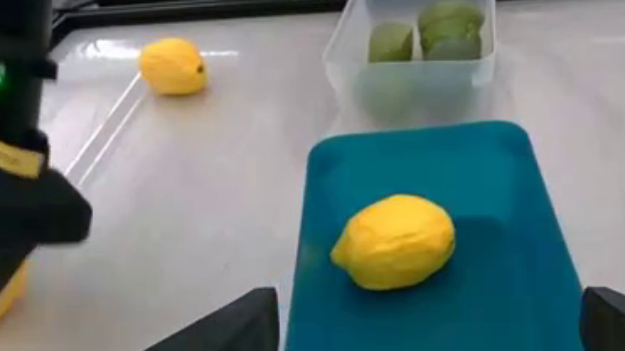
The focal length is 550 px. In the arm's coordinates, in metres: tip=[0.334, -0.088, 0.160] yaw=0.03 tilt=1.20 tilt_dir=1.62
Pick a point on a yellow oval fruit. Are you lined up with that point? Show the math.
Yellow oval fruit: pixel (393, 248)
Going straight down, the gripper lands: below the picture
Offset right in the picture ≈ -0.010 m
Offset up in the picture ≈ 0.143 m
Picture right, in the arm's axes = (cos(yaw), sin(yaw)) = (cos(0.03), sin(0.03)) = (1.000, 0.030)
Picture up, in the arm's axes = (-sin(yaw), cos(yaw)) = (-0.030, 1.000)
Move = offset right × picture right + offset up × picture up = -0.010 × (1.000, 0.030) + 0.143 × (-0.030, 1.000) = (-0.014, 0.143) m
Target = tip + move = (0.334, -0.088) + (-0.014, 0.143) = (0.320, 0.055) m
Length of the move = √((-0.014)² + 0.143²) = 0.144 m
Lined up (within 0.02 m)? 0.144 ≥ 0.02, so no
